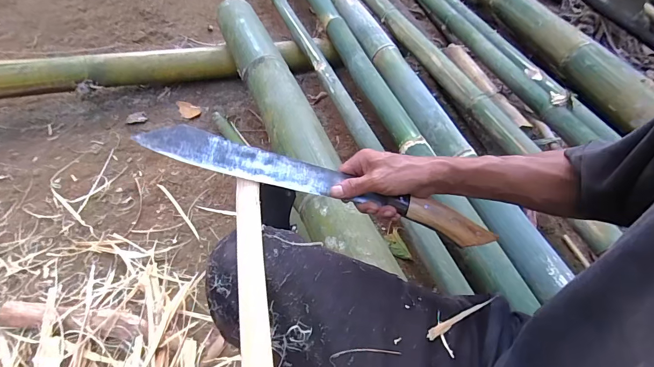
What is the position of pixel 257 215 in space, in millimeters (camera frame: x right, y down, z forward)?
(-80, 37, 420)

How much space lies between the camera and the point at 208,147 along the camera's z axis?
44.3 centimetres

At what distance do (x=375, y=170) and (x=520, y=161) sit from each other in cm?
16.3

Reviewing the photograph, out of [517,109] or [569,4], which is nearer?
[517,109]

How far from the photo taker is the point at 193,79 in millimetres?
1189

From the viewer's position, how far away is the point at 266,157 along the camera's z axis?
0.45 m

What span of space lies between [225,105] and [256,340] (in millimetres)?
974

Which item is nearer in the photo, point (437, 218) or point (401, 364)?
point (401, 364)

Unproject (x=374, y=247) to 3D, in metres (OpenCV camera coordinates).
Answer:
(0.082, 0.111, 0.629)

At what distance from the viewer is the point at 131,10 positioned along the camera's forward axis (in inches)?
57.69

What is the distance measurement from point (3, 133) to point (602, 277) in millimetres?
1370

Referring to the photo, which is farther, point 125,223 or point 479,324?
point 125,223

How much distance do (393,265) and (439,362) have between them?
24.0 cm

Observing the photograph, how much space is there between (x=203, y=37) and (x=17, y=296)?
1.06 meters

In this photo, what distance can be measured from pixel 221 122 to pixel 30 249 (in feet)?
1.81

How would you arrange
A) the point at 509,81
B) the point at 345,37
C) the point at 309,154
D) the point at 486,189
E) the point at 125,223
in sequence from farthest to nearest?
the point at 345,37, the point at 509,81, the point at 125,223, the point at 309,154, the point at 486,189

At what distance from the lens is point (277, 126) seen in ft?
2.71

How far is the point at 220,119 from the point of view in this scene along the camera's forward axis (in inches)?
42.65

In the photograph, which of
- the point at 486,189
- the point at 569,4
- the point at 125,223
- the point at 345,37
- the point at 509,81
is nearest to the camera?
the point at 486,189

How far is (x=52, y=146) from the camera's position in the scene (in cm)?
102.8

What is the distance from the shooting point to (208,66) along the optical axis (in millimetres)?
1164

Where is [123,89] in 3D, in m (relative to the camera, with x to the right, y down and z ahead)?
(-0.641, -0.298, 1.153)

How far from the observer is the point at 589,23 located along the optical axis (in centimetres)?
171.4
